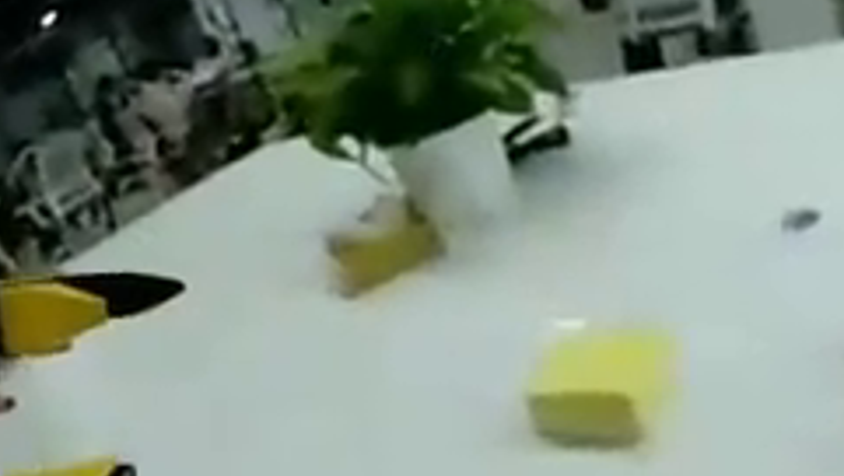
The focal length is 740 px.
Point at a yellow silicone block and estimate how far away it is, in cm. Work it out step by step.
Location: (597, 390)
Opposite edges: (530, 388), (670, 388)
Span in the image = 670 - 530 = 140 px
True span ~ 9.5 cm
Distance = focal length * true span / span in the image = 740 * 9.5 / 140 = 50.2 cm
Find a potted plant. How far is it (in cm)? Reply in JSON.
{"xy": [411, 75], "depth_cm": 79.7}
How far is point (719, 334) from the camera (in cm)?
53.7
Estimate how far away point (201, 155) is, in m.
5.203
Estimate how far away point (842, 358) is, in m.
0.451
